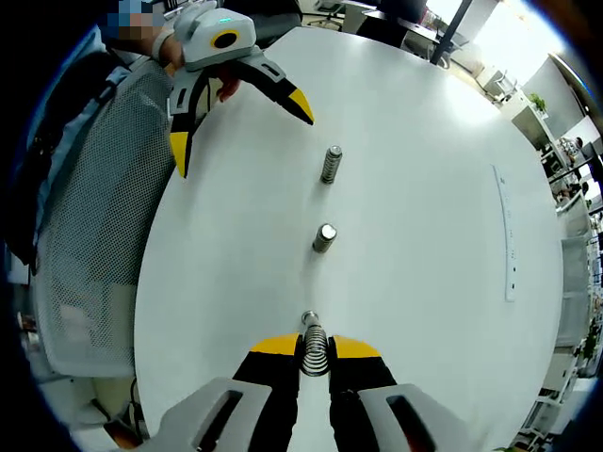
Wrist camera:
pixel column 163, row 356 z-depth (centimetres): 16.8
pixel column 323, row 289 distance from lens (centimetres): 20.6
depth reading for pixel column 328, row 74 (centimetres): 29.1
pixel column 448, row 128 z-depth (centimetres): 29.0
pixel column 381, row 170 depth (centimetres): 24.4
